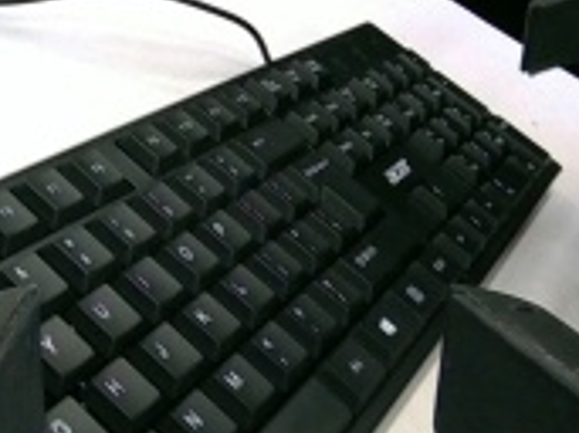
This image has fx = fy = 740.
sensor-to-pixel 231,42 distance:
37.6cm
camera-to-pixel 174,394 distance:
18.3cm
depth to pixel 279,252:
23.9cm
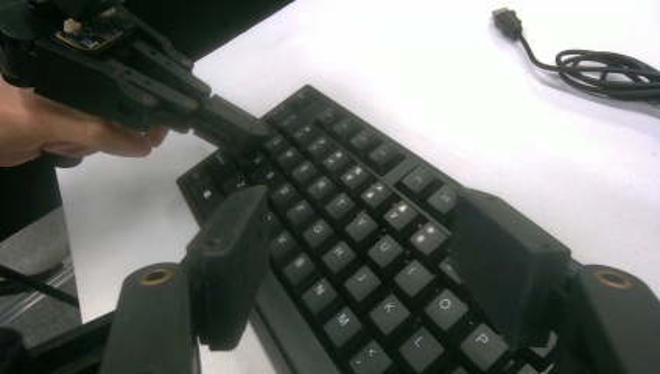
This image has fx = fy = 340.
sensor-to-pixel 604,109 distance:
20.6cm
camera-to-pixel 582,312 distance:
6.0cm
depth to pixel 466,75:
25.8cm
